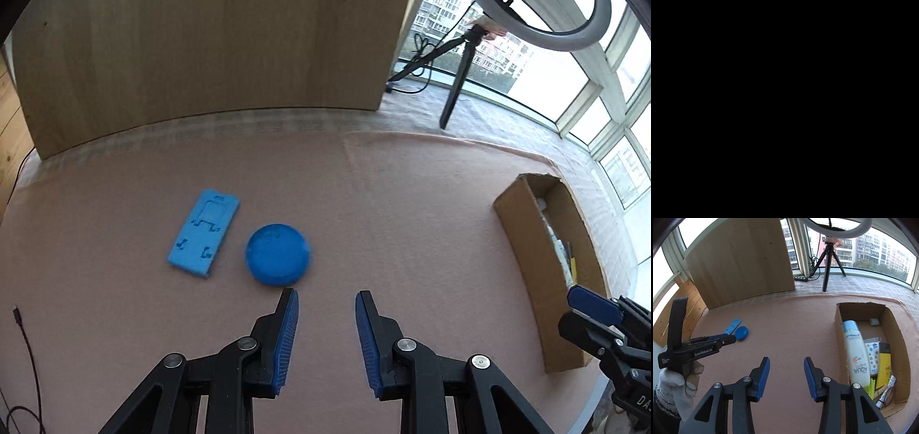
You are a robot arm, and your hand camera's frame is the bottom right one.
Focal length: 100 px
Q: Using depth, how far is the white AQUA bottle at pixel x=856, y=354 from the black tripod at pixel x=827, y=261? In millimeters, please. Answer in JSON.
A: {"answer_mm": 299}
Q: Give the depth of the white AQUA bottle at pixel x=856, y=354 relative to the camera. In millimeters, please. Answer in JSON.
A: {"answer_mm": 142}
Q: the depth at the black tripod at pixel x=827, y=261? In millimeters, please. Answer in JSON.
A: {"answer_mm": 257}
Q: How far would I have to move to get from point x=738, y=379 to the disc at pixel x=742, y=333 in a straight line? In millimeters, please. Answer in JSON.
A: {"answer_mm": 131}
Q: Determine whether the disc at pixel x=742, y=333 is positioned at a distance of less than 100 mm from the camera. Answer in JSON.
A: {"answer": false}
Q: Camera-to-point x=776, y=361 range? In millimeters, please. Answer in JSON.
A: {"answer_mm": 225}
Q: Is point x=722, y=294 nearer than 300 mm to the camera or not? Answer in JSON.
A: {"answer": false}
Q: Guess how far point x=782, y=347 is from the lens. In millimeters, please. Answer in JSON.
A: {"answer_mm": 242}
